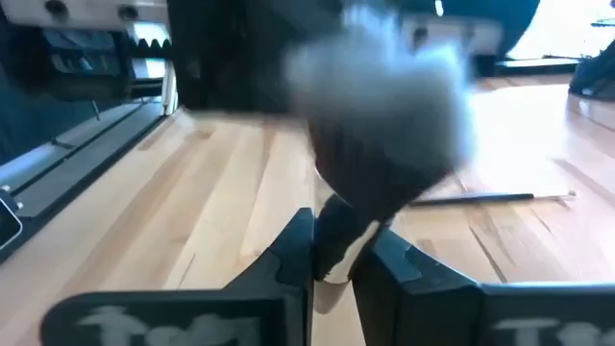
Along the camera's viewing axis, the dark shaft at pixel (331, 244) is 73 millimeters out.
Along the camera's viewing axis, point (444, 13) is 123 millimeters out.
Along the camera's viewing axis, point (271, 252) is 72 millimeters out.
Along the camera's viewing axis, point (367, 282) is 79 millimeters out.
Along the camera's viewing axis, point (338, 261) is 76 millimeters out.
